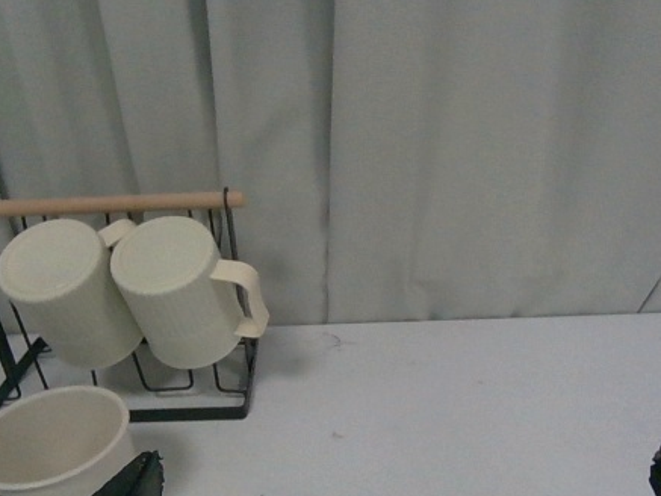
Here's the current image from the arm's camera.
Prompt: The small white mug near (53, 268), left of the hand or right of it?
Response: Left, no doubt.

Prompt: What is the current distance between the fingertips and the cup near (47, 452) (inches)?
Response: About 15.2 in.

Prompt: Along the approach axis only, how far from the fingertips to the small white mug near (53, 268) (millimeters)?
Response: The small white mug near (53, 268): 301 mm.

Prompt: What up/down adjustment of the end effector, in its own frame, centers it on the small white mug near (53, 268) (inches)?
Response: The gripper should go 4.2 in down.

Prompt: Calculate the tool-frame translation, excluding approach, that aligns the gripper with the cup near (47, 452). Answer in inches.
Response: You'd move 8.2 in left and 8.6 in down.

